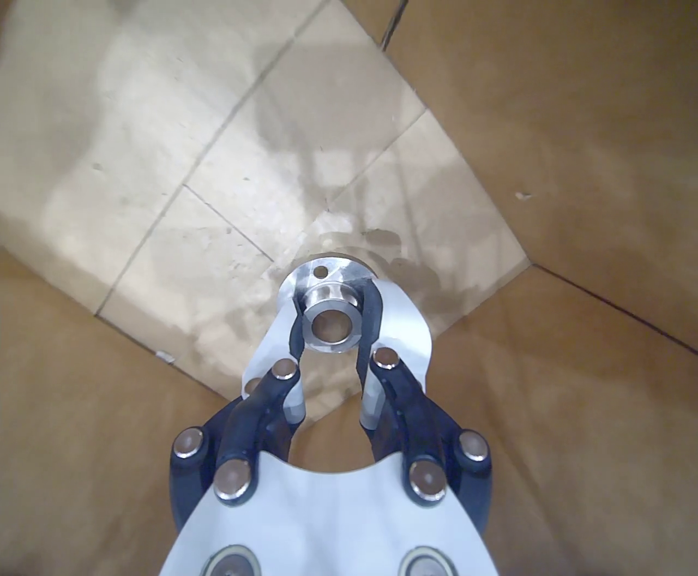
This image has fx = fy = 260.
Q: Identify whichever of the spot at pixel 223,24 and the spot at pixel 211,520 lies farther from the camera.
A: That would be the spot at pixel 223,24.
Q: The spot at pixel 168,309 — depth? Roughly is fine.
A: About 0.17 m.
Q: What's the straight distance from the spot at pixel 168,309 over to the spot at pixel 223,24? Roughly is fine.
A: It's about 0.16 m.
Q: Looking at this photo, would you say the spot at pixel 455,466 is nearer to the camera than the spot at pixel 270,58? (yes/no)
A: Yes.
